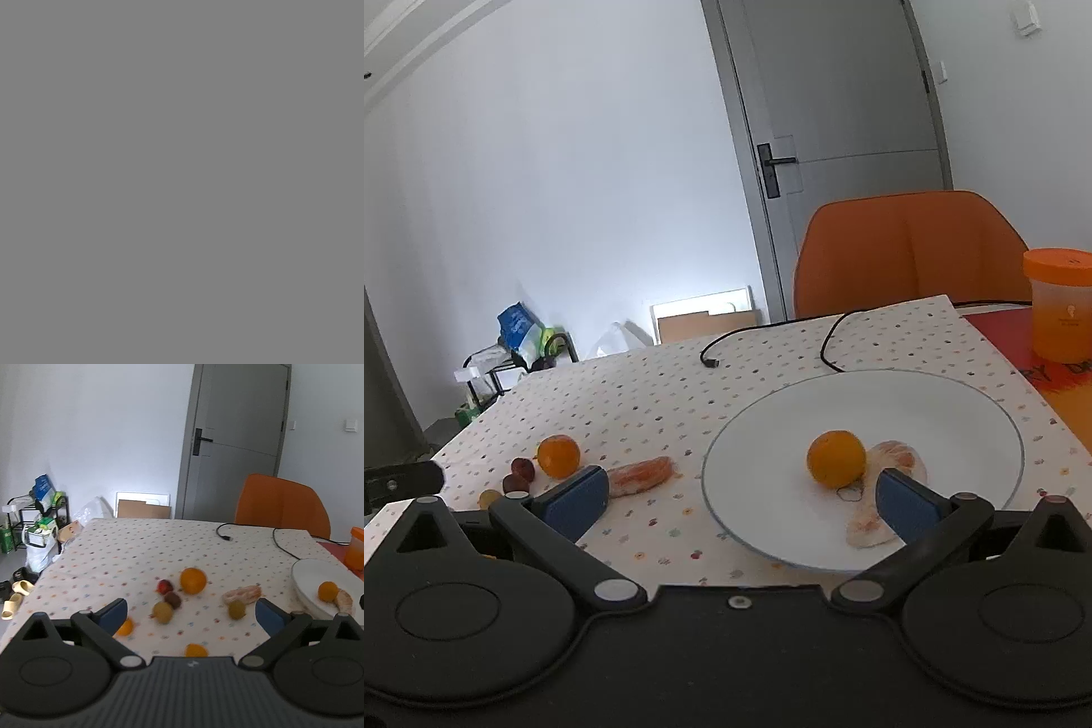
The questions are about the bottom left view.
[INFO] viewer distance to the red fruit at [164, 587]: 0.30 m
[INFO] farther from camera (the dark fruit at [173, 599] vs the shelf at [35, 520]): The shelf
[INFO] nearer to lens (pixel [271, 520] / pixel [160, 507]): Pixel [271, 520]
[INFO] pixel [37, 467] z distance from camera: 1.49 m
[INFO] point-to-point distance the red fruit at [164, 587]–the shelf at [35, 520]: 1.76 m
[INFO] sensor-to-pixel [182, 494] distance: 1.74 m
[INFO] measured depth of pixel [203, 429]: 1.50 m
